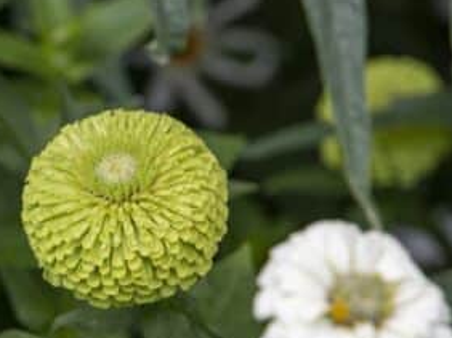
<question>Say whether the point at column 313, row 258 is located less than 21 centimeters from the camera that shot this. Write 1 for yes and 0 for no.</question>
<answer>0</answer>
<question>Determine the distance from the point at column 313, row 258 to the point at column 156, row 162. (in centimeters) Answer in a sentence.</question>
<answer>The segment joining the point at column 313, row 258 and the point at column 156, row 162 has a length of 7.7 centimeters.</answer>
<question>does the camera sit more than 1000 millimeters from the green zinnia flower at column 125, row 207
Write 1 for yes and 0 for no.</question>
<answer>0</answer>
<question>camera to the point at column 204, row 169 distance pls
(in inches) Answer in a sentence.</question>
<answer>From where the picture was taken, the point at column 204, row 169 is about 21.2 inches away.</answer>
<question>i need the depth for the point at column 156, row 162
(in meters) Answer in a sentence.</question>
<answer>The point at column 156, row 162 sits 0.545 meters from the camera.</answer>
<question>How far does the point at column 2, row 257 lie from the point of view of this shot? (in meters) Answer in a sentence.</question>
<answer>The estimated depth of the point at column 2, row 257 from the camera is 0.624 meters.</answer>
